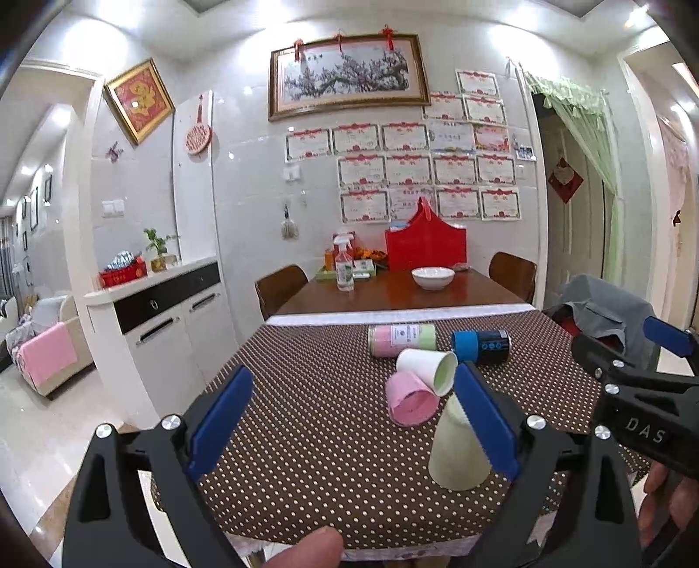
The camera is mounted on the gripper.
- What's the distance to the pale green cup @ x=457, y=451 from the camera position?
- 0.22 m.
- camera to the dotted tablecloth @ x=306, y=459 distance pls
- 0.30 m.
- In terms of distance to the camera, which is greater: pixel x=290, y=296 or pixel x=309, y=267?
- Pixel x=309, y=267.
- Depth reading at pixel x=223, y=212?
- 1.55 m.
- Looking at this photo, is pixel x=364, y=522 or pixel x=234, y=280 farther from where the picture was taken?
- Pixel x=234, y=280.
- Tell me the distance from the camera to pixel x=457, y=205.
- 1.41 m.
